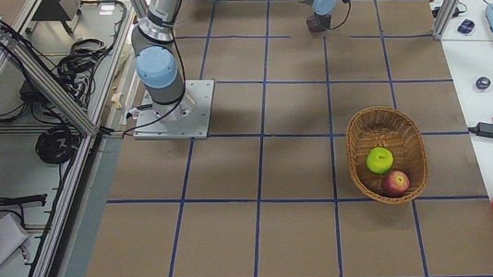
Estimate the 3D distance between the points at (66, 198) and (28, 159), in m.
0.36
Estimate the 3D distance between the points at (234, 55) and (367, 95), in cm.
55.3
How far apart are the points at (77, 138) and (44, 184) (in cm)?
29.4
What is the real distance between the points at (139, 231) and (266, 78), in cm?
69.4
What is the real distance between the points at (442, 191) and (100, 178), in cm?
184.7
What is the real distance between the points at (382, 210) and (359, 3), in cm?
96.6
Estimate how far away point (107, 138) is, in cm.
213.3
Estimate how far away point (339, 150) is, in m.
1.15
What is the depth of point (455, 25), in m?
1.55
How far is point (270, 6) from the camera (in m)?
1.51
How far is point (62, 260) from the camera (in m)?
1.77
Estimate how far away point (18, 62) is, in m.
1.47
